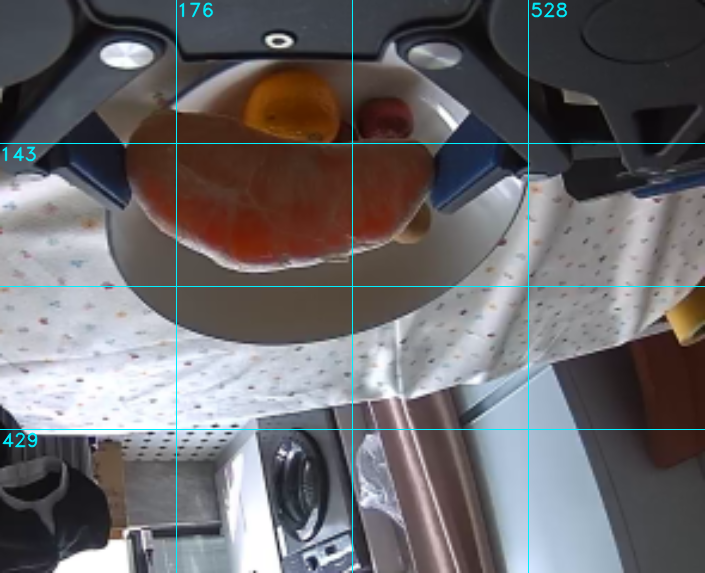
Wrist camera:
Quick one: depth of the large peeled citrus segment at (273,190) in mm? 127 mm
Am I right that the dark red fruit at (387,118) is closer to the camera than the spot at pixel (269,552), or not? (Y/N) Y
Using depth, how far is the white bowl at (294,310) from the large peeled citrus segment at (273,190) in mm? 196 mm
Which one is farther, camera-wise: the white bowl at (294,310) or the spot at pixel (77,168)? The white bowl at (294,310)
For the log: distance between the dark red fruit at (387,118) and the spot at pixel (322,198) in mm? 115 mm
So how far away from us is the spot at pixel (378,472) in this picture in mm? 1500 mm
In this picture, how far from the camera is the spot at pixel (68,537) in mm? 939 mm
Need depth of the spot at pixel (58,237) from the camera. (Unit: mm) 246 mm
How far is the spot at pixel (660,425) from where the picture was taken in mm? 995 mm
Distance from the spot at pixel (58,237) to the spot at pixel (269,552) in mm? 2160 mm
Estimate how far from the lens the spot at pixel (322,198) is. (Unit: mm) 130 mm
